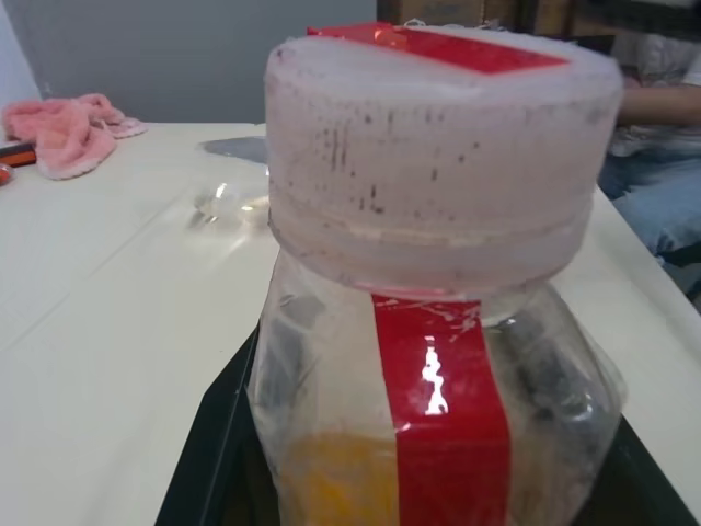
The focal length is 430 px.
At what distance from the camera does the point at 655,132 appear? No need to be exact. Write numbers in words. Ninety centimetres.
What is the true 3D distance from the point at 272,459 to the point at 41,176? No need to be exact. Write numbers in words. Fifty-six centimetres.
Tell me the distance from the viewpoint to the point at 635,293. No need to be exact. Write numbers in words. Twenty-eight centimetres.
